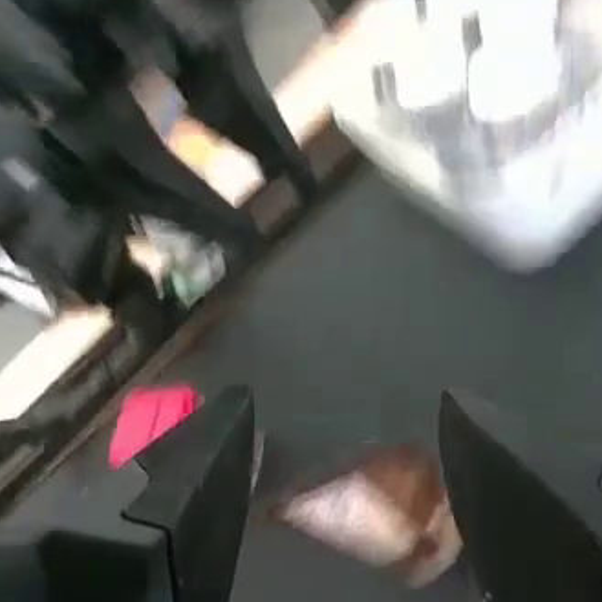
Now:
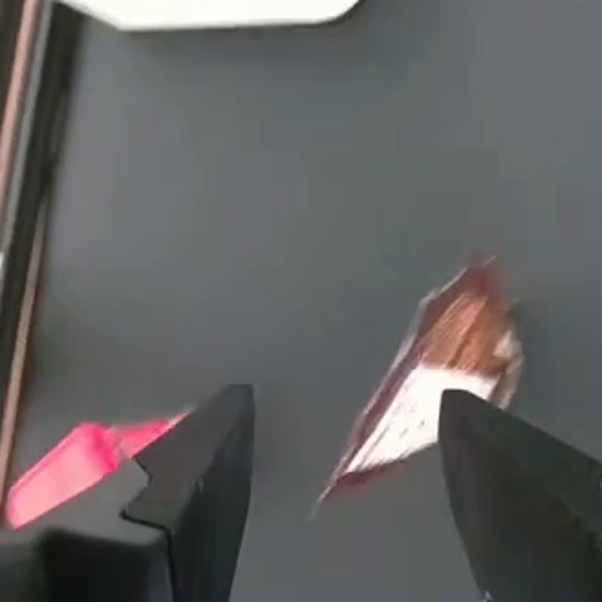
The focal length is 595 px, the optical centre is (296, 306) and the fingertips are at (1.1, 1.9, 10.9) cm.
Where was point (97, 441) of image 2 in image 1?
[191, 405]
